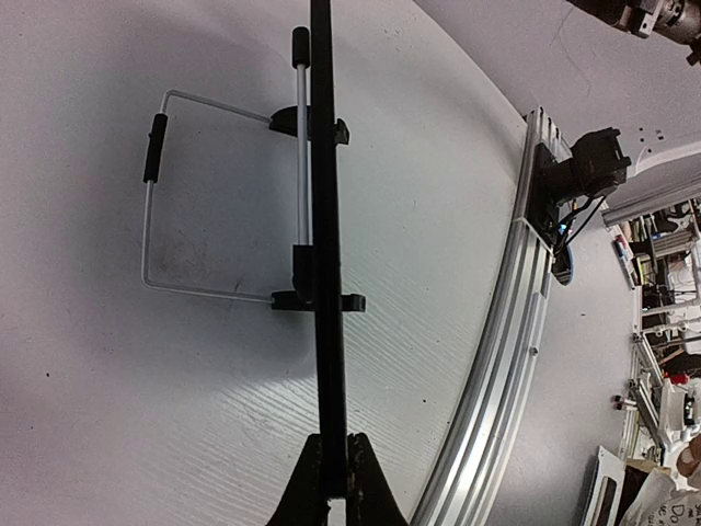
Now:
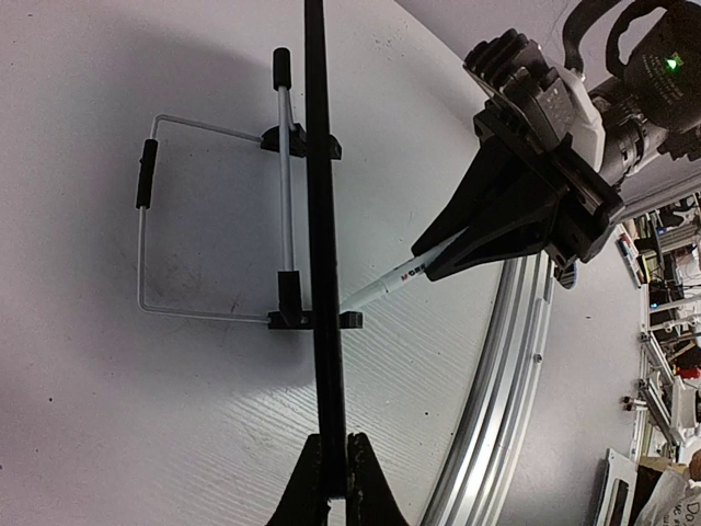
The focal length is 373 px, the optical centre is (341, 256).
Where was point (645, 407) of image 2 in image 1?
[635, 407]
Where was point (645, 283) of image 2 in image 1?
[639, 285]
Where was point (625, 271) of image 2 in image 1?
[620, 272]
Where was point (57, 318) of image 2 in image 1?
[57, 291]
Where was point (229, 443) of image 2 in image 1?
[228, 423]
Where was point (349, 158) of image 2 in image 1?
[356, 144]
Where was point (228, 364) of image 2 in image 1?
[230, 343]
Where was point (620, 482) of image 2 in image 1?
[608, 480]
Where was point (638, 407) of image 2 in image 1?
[628, 406]
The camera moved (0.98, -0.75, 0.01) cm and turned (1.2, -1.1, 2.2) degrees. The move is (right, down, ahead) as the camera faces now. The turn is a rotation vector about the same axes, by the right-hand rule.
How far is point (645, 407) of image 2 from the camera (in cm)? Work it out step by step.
Match in image 1: (635, 407)
Lens distortion: too large to triangulate
Depth ~ 57.8 cm
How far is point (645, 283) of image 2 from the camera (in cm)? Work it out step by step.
Match in image 1: (639, 285)
Lens distortion: too large to triangulate
Depth ~ 73.0 cm
